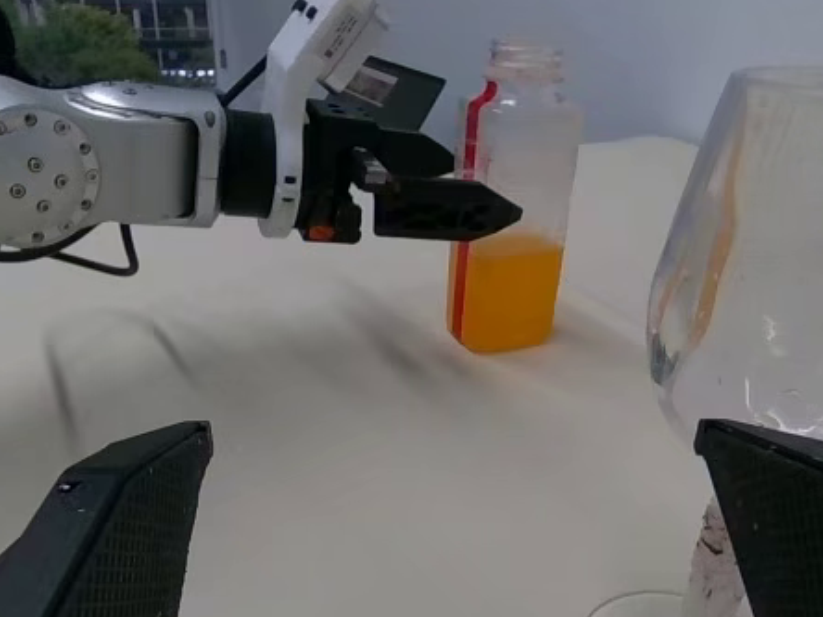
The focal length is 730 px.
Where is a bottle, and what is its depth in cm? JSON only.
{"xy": [521, 128], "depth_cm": 35.0}
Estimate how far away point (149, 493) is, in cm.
8.0
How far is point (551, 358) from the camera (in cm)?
40.8
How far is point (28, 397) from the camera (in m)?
0.36
